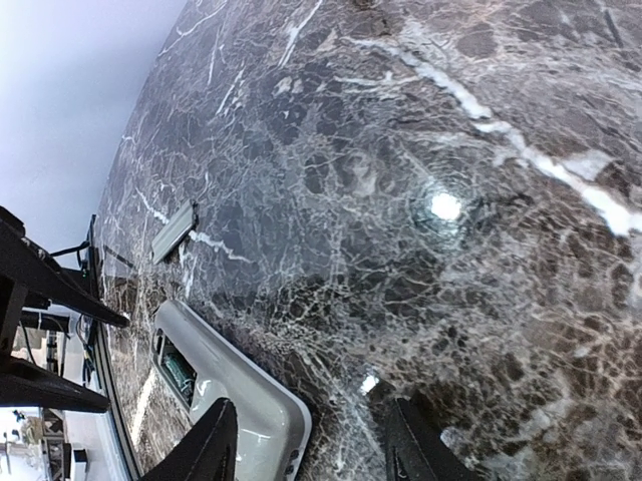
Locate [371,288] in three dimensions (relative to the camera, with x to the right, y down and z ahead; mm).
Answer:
(20, 16, 114)

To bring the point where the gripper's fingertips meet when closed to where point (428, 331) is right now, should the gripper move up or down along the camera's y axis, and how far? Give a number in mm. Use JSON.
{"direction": "up", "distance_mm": 25}

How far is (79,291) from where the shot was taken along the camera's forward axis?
0.412 feet

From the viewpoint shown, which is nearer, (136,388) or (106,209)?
(136,388)

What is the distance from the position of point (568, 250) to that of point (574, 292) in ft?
0.036

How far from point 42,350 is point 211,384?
140.7 cm

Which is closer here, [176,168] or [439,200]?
[439,200]

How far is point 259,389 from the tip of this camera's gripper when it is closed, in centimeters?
3.4

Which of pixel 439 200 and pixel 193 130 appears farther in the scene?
pixel 193 130

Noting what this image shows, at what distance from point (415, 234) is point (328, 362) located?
55mm

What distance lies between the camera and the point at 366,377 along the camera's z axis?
107mm

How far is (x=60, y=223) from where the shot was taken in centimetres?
58.5

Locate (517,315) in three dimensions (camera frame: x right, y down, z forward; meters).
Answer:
(0.054, 0.019, 0.078)

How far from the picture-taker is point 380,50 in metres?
0.131

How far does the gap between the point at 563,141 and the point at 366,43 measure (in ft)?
0.327

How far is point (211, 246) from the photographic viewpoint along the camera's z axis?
19.9 cm

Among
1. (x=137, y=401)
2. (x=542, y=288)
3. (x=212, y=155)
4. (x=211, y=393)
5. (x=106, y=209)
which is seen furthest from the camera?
(x=106, y=209)

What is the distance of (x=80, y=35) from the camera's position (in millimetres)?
437

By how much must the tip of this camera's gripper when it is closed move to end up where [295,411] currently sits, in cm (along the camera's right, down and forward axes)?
(-0.6, 0.8, 1.8)

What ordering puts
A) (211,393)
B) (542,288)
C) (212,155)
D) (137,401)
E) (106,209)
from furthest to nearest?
(106,209) > (137,401) > (212,155) > (211,393) > (542,288)

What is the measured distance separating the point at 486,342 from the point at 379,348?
0.117 feet

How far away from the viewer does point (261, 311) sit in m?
0.153

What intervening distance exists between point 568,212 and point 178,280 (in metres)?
0.224

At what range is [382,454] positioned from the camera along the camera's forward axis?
96mm

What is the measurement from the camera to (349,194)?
12.9 centimetres

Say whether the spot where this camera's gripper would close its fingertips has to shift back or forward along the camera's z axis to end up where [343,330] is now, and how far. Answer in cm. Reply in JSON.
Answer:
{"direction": "forward", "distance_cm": 2.5}

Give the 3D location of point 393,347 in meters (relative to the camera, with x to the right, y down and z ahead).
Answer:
(0.026, 0.033, 0.103)
